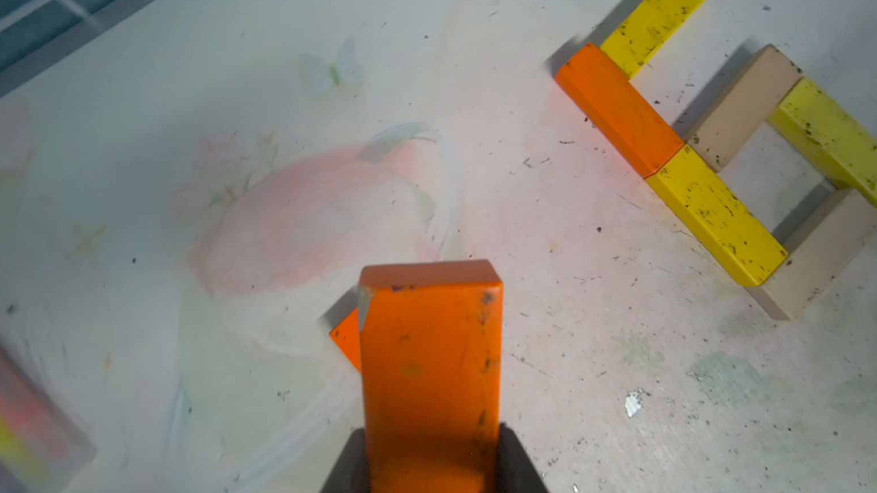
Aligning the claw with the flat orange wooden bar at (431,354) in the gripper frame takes 1 mm to the left and 31 mm up.
